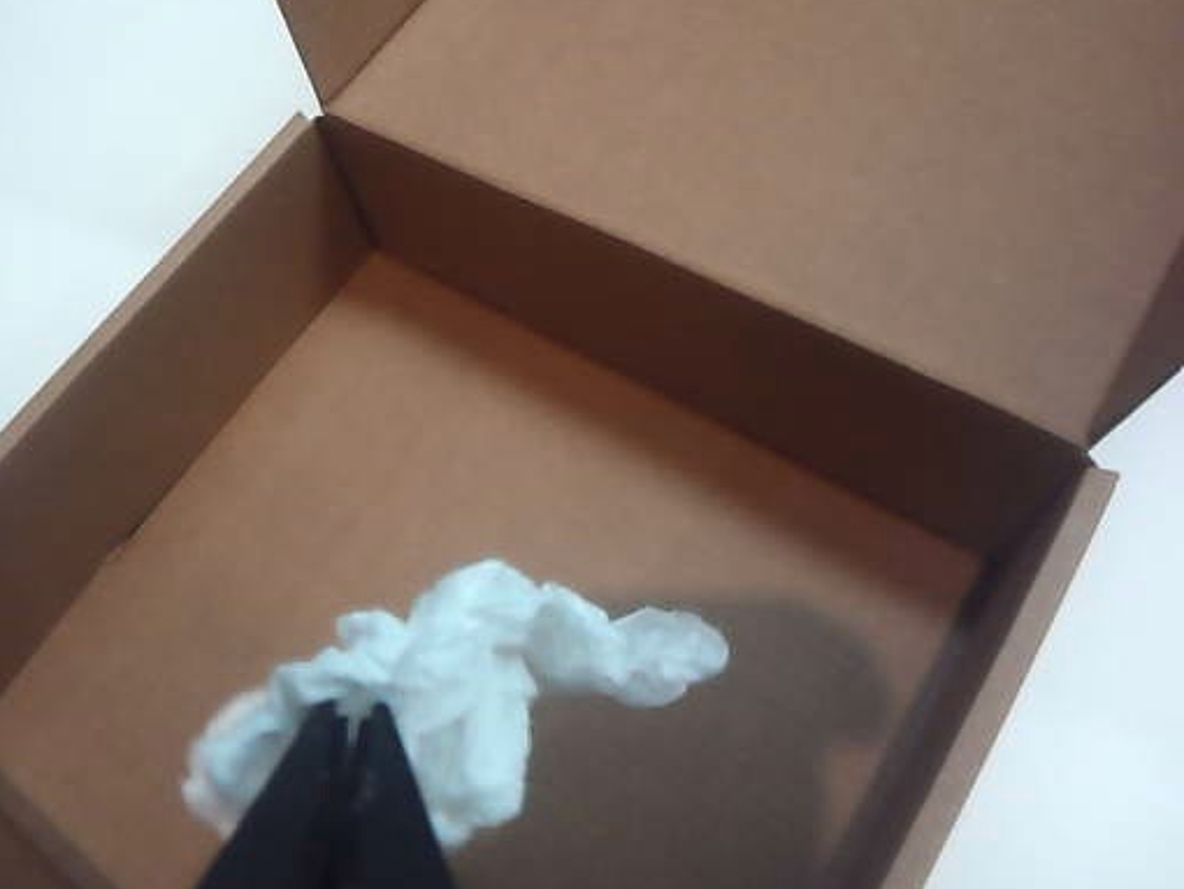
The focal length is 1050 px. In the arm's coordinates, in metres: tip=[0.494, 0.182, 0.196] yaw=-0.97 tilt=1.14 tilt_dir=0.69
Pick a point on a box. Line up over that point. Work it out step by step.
Box: at (711, 256)
Going straight down, the gripper lands at: (414, 797)
Error right in the picture ≈ 0.046 m
Error up in the picture ≈ 0.121 m
Picture right, in the arm's axes = (cos(yaw), sin(yaw)) = (cos(-0.97), sin(-0.97)) = (0.565, -0.825)
Picture up, in the arm's axes = (-sin(yaw), cos(yaw)) = (0.825, 0.565)
Move = error right × picture right + error up × picture up = 0.046 × (0.565, -0.825) + 0.121 × (0.825, 0.565) = (0.126, 0.030) m
Target = tip + move = (0.494, 0.182) + (0.126, 0.030) = (0.620, 0.212) m
Distance to move = √(0.126² + 0.030²) = 0.130 m
Already lined up (within 0.02 m)? 0.130 ≥ 0.02, so no
